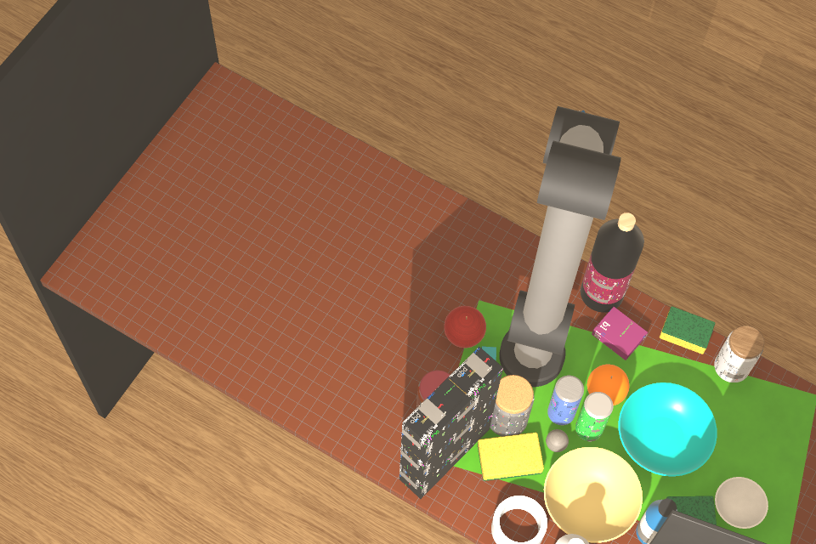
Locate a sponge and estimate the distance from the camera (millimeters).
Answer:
(687, 330), 2762 millimeters

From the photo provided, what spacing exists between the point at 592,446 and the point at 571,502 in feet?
0.396

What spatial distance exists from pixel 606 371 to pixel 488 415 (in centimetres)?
25.6

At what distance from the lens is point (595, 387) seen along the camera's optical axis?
2679 millimetres

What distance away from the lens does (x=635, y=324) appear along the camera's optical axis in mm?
2774

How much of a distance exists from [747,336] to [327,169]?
91.5 cm

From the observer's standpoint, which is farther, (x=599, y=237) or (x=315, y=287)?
(x=315, y=287)

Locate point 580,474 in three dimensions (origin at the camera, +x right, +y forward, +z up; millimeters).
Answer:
(323, 2657, -380)

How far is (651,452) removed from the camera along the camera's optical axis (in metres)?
2.685

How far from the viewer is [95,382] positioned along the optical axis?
131.89 inches

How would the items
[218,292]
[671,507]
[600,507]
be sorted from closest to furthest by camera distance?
1. [671,507]
2. [600,507]
3. [218,292]

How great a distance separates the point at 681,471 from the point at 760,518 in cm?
16.6

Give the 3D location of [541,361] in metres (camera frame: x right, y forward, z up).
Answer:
(0.253, 2.694, -0.171)

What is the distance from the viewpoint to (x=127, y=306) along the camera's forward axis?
279.6cm

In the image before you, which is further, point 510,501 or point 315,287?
point 315,287

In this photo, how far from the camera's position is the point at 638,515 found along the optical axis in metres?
2.577

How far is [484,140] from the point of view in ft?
12.794

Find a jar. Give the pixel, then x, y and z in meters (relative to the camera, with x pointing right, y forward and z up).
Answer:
[739,354], at (0.618, 2.638, -0.153)

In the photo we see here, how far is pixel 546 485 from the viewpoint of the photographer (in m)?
2.598
